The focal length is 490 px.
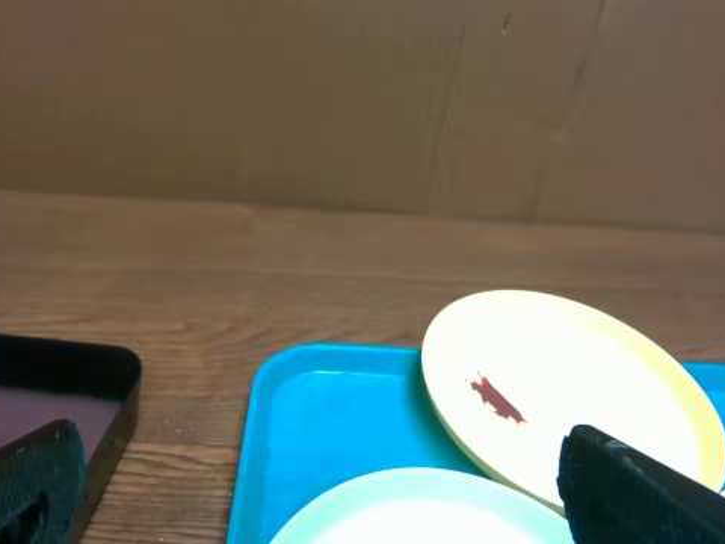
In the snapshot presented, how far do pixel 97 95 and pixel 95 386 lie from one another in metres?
0.376

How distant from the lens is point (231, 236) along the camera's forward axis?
0.523 m

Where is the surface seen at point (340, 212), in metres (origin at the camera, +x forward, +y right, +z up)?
(0.605, -0.028, 0.074)

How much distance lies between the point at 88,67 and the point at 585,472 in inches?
23.56

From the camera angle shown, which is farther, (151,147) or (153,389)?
(151,147)

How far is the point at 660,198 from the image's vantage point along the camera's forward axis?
0.647 meters

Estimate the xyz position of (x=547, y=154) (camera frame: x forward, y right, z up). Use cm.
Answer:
(60.0, 21.8, 13.9)

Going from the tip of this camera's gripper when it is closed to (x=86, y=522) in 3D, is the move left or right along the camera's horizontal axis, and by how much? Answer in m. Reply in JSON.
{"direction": "left", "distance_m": 0.130}

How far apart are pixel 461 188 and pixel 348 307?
0.266 m

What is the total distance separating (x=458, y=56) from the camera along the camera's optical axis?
20.77 inches

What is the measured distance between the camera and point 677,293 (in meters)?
0.520

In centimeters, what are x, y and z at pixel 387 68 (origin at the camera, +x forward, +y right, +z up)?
(52.9, 2.6, 21.8)

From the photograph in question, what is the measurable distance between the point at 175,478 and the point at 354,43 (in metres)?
0.443

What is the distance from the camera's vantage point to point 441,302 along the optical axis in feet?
1.493

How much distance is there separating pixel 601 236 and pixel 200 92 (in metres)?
0.508

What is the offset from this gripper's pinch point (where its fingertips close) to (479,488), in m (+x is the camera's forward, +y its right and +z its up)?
(0.175, 0.071, -0.083)

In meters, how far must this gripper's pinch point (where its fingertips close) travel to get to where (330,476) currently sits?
0.202

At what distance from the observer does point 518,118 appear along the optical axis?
0.572 m

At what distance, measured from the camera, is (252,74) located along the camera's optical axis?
0.524 meters

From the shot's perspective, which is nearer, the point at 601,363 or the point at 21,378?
the point at 21,378

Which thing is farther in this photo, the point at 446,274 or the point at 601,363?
the point at 446,274

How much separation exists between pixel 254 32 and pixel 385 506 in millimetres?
461

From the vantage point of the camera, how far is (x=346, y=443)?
11.84 inches

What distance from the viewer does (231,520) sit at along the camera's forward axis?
0.238 meters

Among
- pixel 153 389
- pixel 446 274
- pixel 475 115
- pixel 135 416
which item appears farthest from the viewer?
pixel 475 115

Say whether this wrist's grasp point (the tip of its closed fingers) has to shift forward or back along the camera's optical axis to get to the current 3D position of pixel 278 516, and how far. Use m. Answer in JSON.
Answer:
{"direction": "forward", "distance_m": 0.158}

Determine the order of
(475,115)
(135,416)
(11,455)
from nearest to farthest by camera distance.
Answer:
(11,455), (135,416), (475,115)
